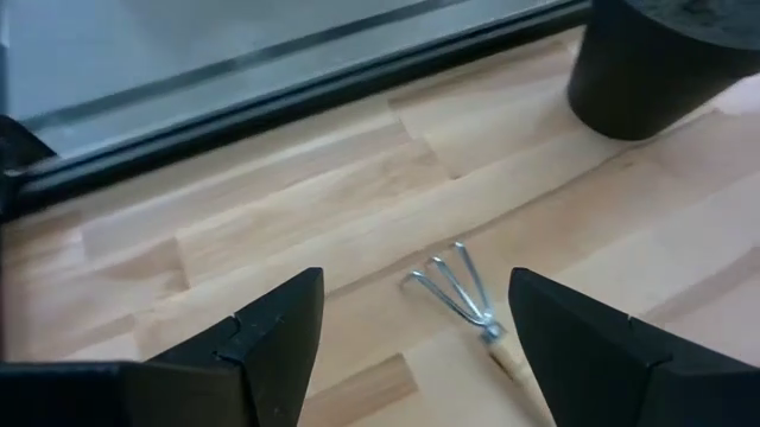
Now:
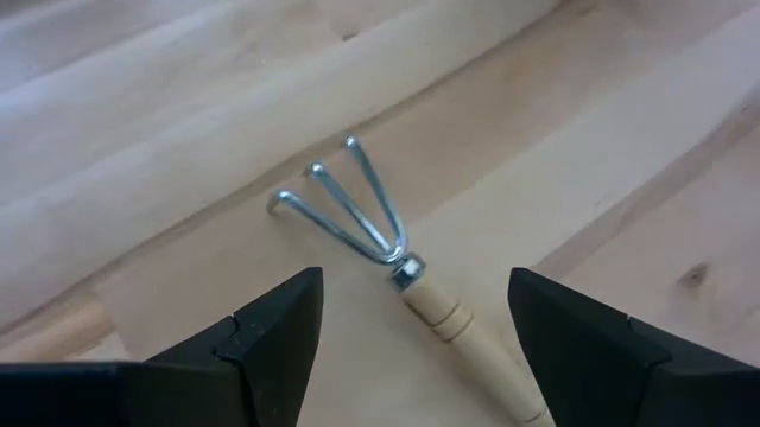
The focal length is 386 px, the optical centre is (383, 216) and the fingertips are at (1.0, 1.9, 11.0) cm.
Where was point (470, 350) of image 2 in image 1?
[532, 394]
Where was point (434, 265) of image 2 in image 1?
[512, 332]
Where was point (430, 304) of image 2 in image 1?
[507, 358]
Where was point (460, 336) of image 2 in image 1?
[528, 382]
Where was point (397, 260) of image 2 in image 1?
[486, 324]
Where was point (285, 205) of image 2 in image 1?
[413, 281]
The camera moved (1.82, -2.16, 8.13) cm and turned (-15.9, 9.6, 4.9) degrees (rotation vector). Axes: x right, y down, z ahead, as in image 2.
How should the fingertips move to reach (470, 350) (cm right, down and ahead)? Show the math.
In image 1: (532, 394)
Lens distortion: small
With the camera's turn undone = (532, 394) rotated by (15.9, -9.6, -4.9) degrees = (462, 262)
Parallax in y = 262 - 350 = -88 px
Pixels from centre = 262 - 216 = 46 px
Depth = (focal length · move down - pixels from centre · move ahead) / parallax = (386 · (-2.16) - 46 · 8.13) / (-88) = (-833.76 - 373.98) / (-88) = -1207.74 / (-88) = 13.7 cm
Right of the camera = (x - centre x) · depth / focal length = (470 - 383) · 13.7 / 386 = 3.1 cm
Down from the camera = (y - centre y) · depth / focal length = (350 - 216) · 13.7 / 386 = 4.8 cm
From the fingertips = (right, down, depth) - fingertips = (3.1, 4.8, 13.7) - (1.0, 1.9, 11.0) = (2.1, 2.9, 2.7) cm
Between the fingers? no
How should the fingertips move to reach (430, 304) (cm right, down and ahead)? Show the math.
In image 1: (507, 358)
Lens distortion: small
With the camera's turn undone = (507, 358) rotated by (15.9, -9.6, -4.9) degrees = (440, 235)
Parallax in y = 235 - 304 = -69 px
Pixels from centre = 235 - 216 = 19 px
Depth = (focal length · move down - pixels from centre · move ahead) / parallax = (386 · (-2.16) - 19 · 8.13) / (-69) = (-833.76 - 154.47) / (-69) = -988.23 / (-69) = 14.3 cm
Right of the camera = (x - centre x) · depth / focal length = (430 - 383) · 14.3 / 386 = 1.7 cm
Down from the camera = (y - centre y) · depth / focal length = (304 - 216) · 14.3 / 386 = 3.3 cm
From the fingertips = (right, down, depth) - fingertips = (1.7, 3.3, 14.3) - (1.0, 1.9, 11.0) = (0.7, 1.4, 3.3) cm
Between the fingers? no
